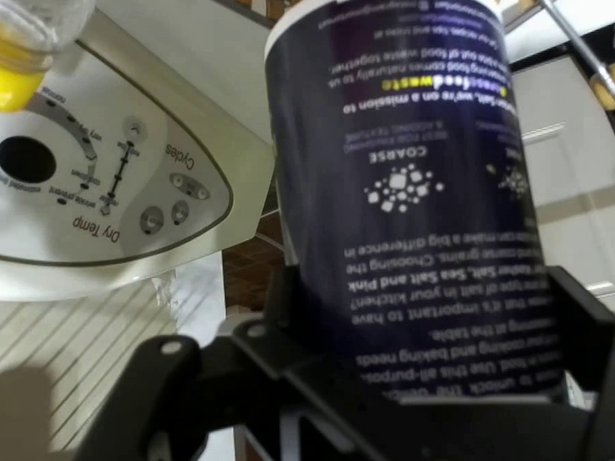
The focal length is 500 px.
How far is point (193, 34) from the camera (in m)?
0.346
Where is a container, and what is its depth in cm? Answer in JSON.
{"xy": [411, 153], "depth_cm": 12.6}
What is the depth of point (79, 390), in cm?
62.2
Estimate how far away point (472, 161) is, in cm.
12.8
